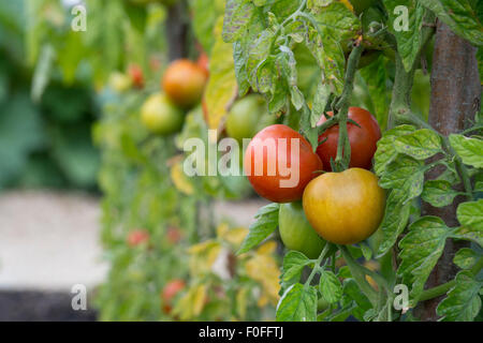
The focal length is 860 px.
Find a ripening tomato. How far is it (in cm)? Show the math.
Position in the image: (345, 205)
Edge pixels: (304, 210), (384, 200)
Apparent size = √((384 − 304)² + (210 − 200)²) = 81 px
True size ≈ 6.6 cm
Distance from the camera = focal length × true size ÷ apparent size = 860 × 6.6 ÷ 81 = 70.1 cm
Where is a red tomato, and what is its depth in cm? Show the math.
Position in the image: (280, 163)
Edge pixels: (267, 127), (294, 200)
Apparent size = √((294 − 267)² + (200 − 127)²) = 78 px
True size ≈ 6.5 cm
Distance from the camera = focal length × true size ÷ apparent size = 860 × 6.5 ÷ 78 = 71.7 cm
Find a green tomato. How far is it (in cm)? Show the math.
Position in the image: (298, 230)
Edge pixels: (280, 204), (316, 257)
Apparent size = √((316 − 280)² + (257 − 204)²) = 64 px
True size ≈ 5.6 cm
Distance from the camera = focal length × true size ÷ apparent size = 860 × 5.6 ÷ 64 = 75.2 cm
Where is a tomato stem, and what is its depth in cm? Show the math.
Position in the image: (345, 109)
Edge pixels: (339, 169), (359, 43)
Apparent size = √((359 − 339)² + (169 − 43)²) = 128 px
True size ≈ 10.7 cm
Distance from the camera = focal length × true size ÷ apparent size = 860 × 10.7 ÷ 128 = 71.9 cm
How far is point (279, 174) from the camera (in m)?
0.713
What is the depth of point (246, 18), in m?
0.709
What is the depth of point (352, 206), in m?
0.696
